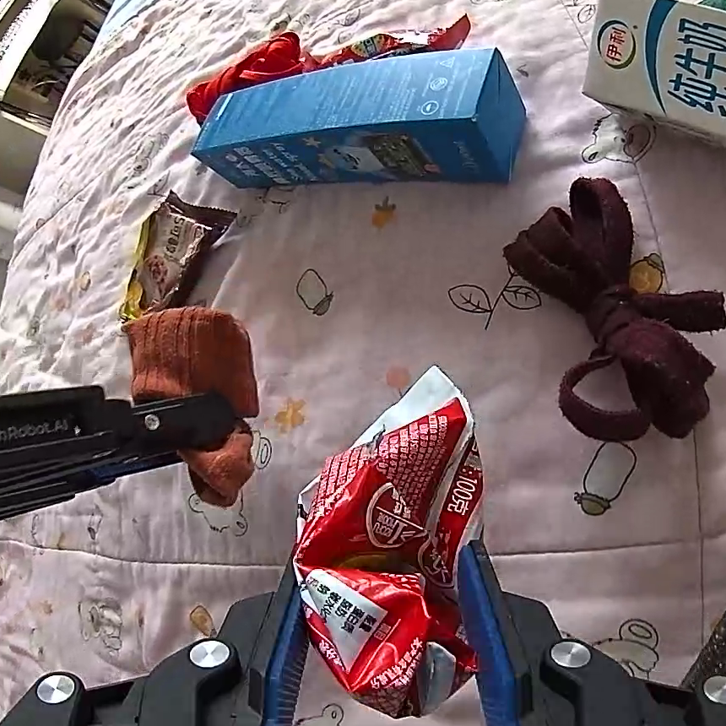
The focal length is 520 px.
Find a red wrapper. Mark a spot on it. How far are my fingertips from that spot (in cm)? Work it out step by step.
Where the fingertips would meet: at (386, 571), depth ~ 12.9 cm
Red wrapper: at (392, 507), depth ~ 11.8 cm
Forward = object depth - fingertip depth = 11.8 - 12.9 = -1.1 cm
Right of the fingertips ~ 0.1 cm
Down from the fingertips ~ -1.8 cm
Total distance = sqrt(forward**2 + right**2 + down**2) = sqrt((-1.1)**2 + 0.1**2 + (-1.8)**2) = 2.1 cm
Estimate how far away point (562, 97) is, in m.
0.20
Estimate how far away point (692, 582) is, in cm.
15.1
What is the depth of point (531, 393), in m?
0.19
